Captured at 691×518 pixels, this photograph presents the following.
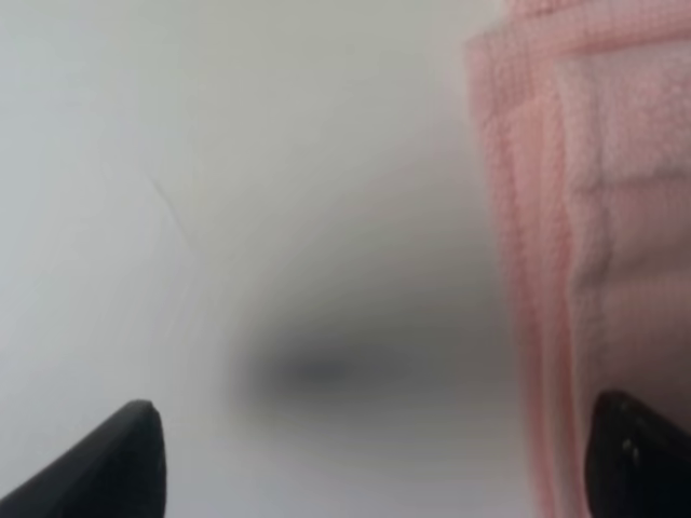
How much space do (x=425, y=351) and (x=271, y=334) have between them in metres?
0.031

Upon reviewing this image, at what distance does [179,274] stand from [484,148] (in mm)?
62

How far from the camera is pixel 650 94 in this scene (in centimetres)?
10.8

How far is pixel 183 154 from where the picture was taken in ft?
0.396

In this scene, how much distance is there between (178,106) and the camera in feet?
0.386

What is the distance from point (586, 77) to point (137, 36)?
7.7 cm

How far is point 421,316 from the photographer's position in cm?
12.7

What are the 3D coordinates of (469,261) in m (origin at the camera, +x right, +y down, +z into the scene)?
(0.024, 0.001, 0.124)

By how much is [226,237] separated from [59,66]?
1.63 inches

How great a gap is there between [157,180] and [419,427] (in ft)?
0.233

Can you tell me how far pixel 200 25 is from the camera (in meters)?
0.113

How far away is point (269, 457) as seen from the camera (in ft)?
0.452

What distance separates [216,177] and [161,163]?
0.010 meters

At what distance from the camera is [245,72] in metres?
0.115

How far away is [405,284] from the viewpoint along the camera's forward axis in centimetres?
12.5

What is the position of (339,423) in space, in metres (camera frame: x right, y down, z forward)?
(-0.001, 0.034, 0.135)

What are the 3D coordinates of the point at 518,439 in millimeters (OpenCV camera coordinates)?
(35, 37, 135)

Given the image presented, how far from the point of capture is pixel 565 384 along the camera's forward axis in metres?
0.128
